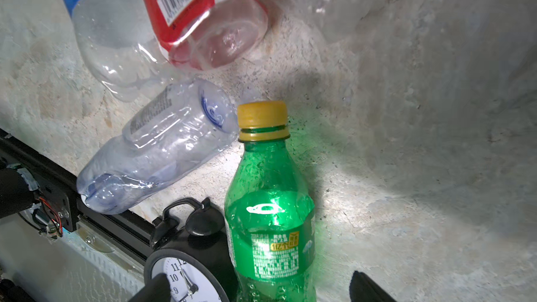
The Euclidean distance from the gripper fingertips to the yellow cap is 3 inches.
